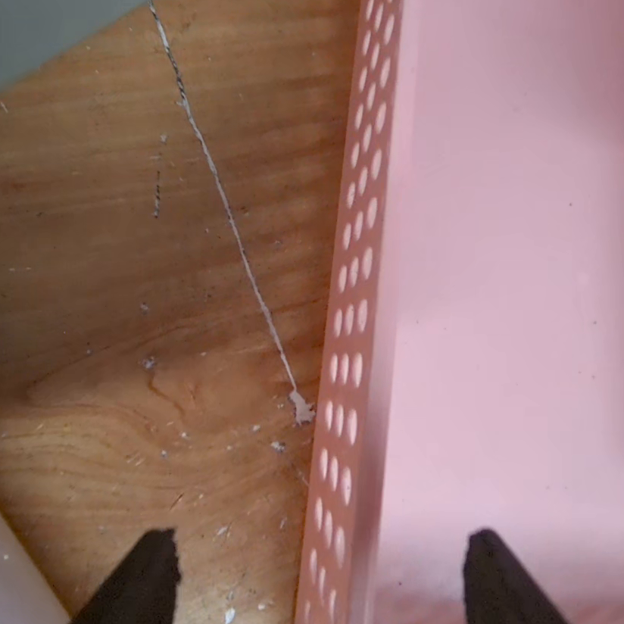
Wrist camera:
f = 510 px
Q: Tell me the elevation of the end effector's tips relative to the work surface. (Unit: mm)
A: 94
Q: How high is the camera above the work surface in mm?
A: 193
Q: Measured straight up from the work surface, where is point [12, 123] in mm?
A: 0
